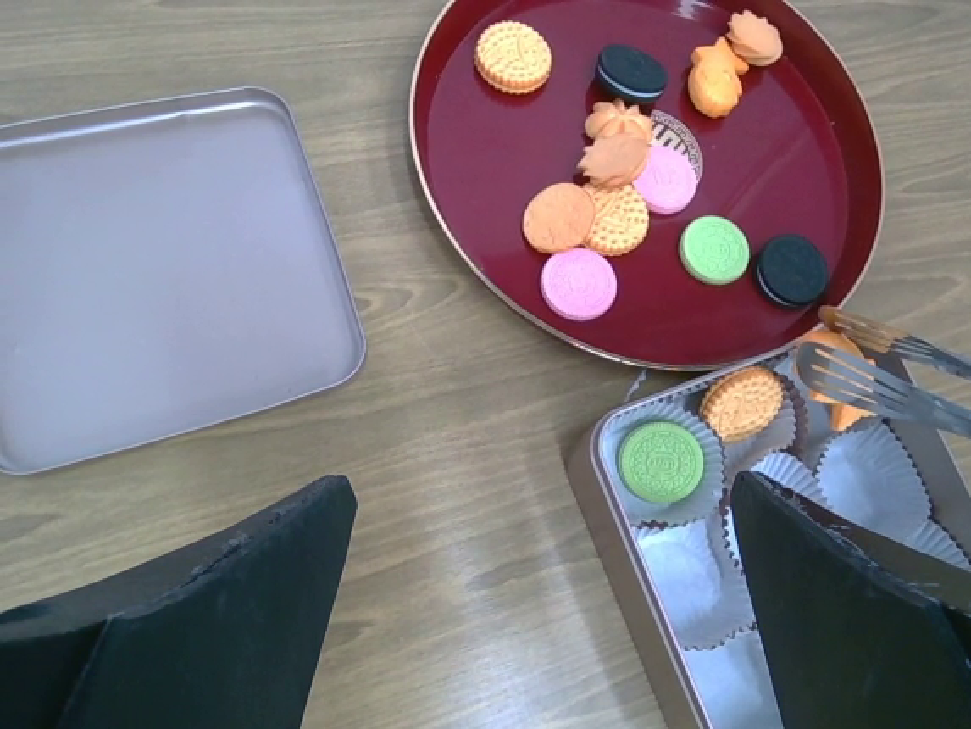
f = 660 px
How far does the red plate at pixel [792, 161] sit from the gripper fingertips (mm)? 378
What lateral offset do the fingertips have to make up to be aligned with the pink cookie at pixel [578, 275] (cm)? right 2.0
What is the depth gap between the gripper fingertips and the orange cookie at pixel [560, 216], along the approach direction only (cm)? 24.7
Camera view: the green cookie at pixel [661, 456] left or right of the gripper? right
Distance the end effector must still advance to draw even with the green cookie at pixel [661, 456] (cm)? 12.5
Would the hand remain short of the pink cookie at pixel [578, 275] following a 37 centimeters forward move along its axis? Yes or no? No.
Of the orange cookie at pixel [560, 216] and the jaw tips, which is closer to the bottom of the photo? The jaw tips.
